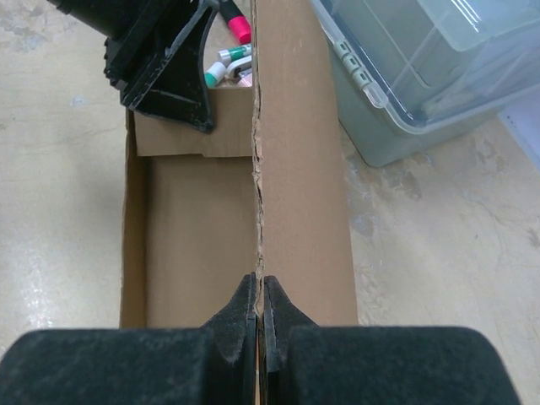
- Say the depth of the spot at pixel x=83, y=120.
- Depth: 42.6 centimeters.
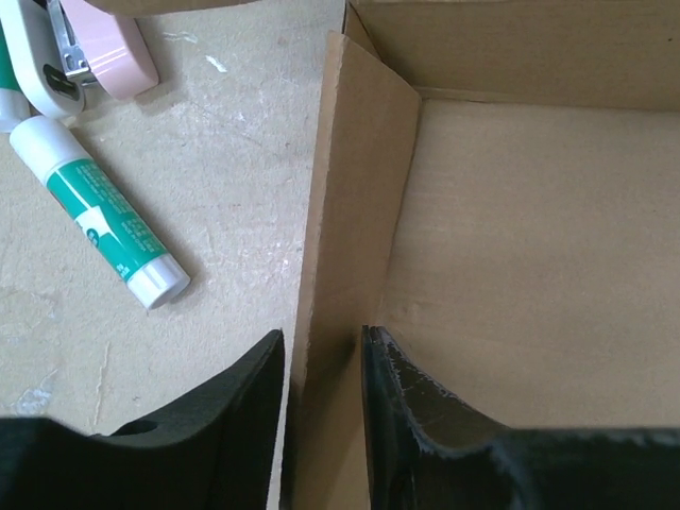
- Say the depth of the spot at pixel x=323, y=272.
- Depth: 11.7 centimeters.
